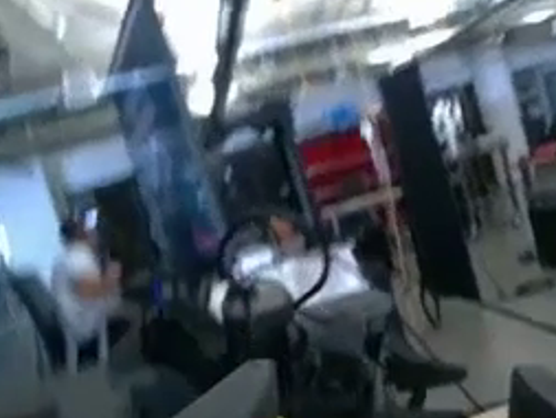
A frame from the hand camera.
pixel (332, 133) depth ... 4.6 metres
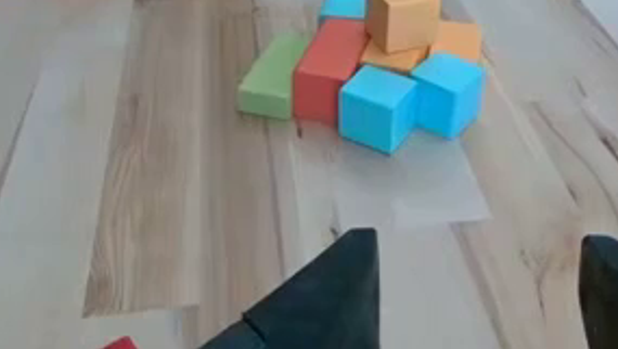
pixel (324, 178) depth ... 0.3 metres
